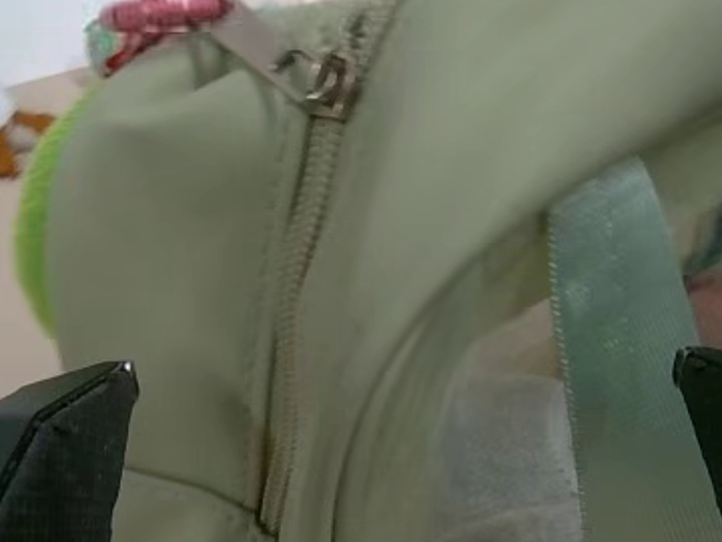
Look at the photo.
Tell me how far into the scene the point at [247, 223] sits, measured from the camera. Roughly is fine. 5 in
Find the depth of the point at [151, 131]. Roughly is fine. 5 in
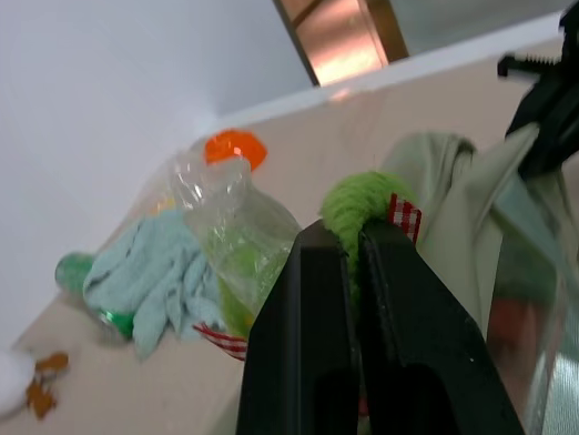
Tell me how far into the scene the keychain seen at [364, 202] sits, measured from the camera. Roughly is fine. 3 in
Find the depth of the point at [495, 172]. Roughly is fine. 6 in
